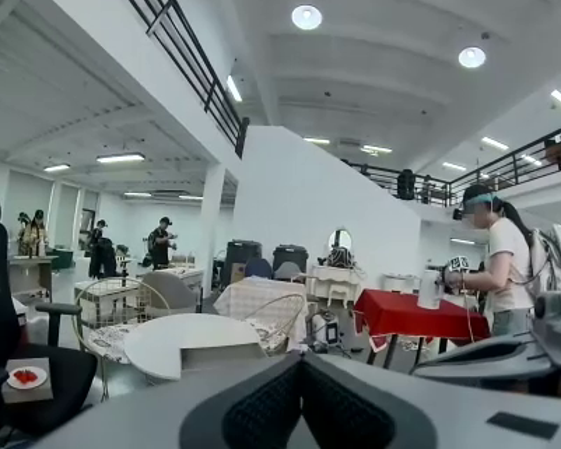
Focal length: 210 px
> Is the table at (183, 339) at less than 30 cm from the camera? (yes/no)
No
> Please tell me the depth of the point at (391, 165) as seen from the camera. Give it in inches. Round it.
Close to 328 in.
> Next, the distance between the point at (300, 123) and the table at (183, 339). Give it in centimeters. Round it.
Around 813 cm.
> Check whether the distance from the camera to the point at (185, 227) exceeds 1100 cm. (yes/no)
No
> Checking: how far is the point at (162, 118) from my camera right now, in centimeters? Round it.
Close to 224 cm.
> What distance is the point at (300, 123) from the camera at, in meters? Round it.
Somewhere near 7.52 m.
